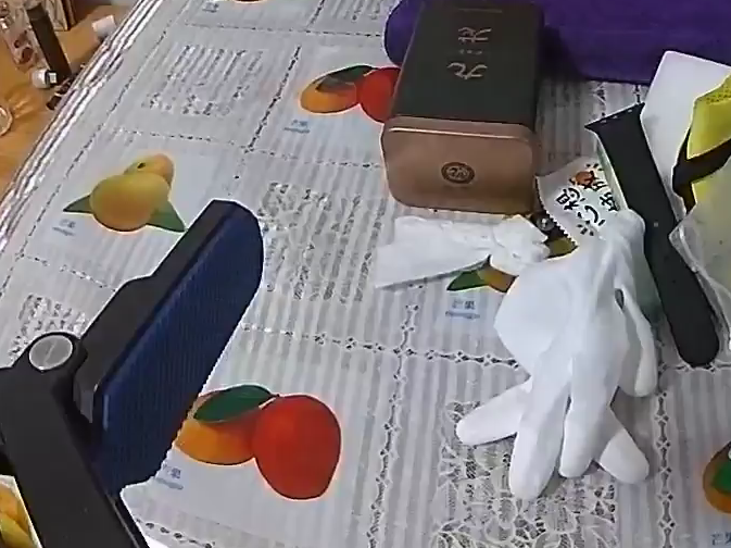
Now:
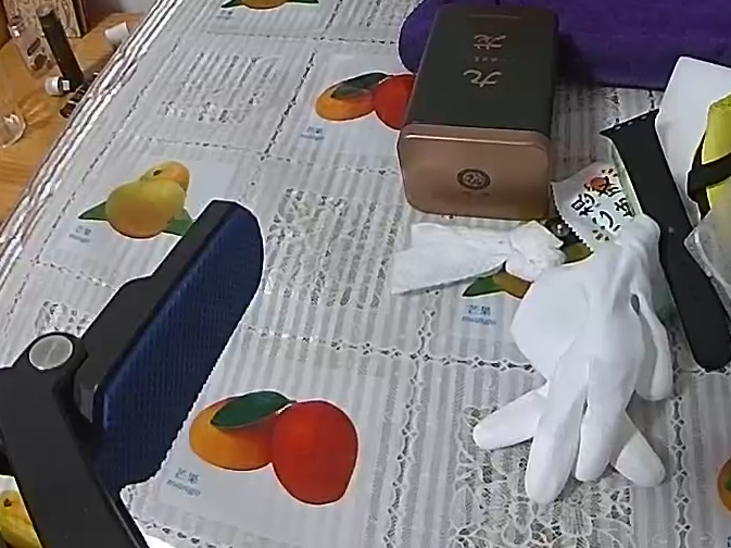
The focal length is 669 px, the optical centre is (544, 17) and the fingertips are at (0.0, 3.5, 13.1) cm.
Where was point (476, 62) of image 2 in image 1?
[461, 55]
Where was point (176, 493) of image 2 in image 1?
[159, 488]
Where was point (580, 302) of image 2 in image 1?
[564, 297]
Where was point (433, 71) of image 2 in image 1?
[418, 64]
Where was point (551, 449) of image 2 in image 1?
[534, 445]
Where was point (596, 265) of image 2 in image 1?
[580, 260]
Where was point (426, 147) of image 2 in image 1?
[410, 140]
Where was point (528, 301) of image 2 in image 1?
[512, 296]
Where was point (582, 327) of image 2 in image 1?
[566, 322]
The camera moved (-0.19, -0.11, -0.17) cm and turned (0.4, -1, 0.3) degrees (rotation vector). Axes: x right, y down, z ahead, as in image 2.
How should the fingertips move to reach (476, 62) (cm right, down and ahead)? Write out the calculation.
Match in image 1: (461, 55)
Lens distortion: small
With the camera's turn undone = (461, 55) rotated by (-0.4, 1, -0.3) degrees = (473, 60)
Disparity in x = 473 - 476 = -3 px, too small to triangulate
Depth by eye ≈ 38.1 cm
Right of the camera = (x - centre x) · depth / focal length = (476 - 544) · 38.1 / 669 = -3.9 cm
Down from the camera = (y - centre y) · depth / focal length = (62 - 17) · 38.1 / 669 = 2.6 cm
Offset = (right, down, depth) - fingertips = (-3.9, 2.6, 38.1) - (0.0, 3.5, 13.1) = (-3.9, -0.9, 25.0) cm
Between the fingers? no
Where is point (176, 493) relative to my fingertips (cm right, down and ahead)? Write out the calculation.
Match in image 1: (159, 488)
Lens distortion: too large to triangulate
Depth by eye ≈ 21.3 cm
Right of the camera ≈ -16.8 cm
Down from the camera ≈ 21.8 cm
Offset = (right, down, depth) - fingertips = (-16.8, 21.8, 21.3) - (0.0, 3.5, 13.1) = (-16.8, 18.3, 8.2) cm
Between the fingers? no
